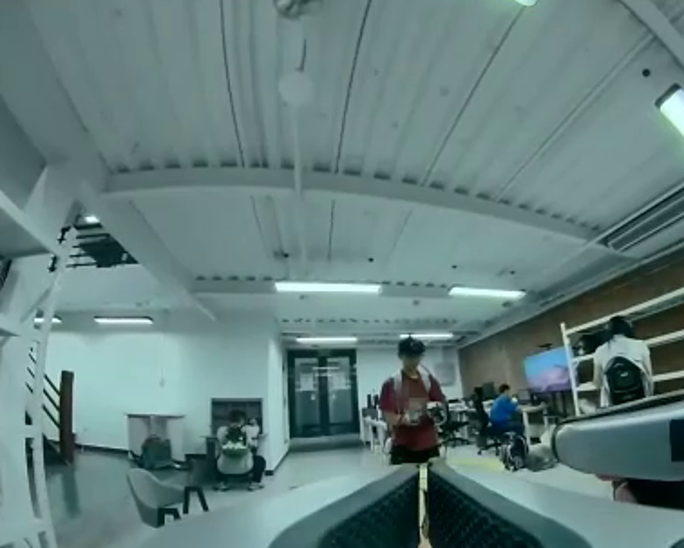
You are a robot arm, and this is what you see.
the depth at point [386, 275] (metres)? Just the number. 3.94
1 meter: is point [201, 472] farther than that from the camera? yes
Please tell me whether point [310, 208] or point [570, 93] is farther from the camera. point [310, 208]
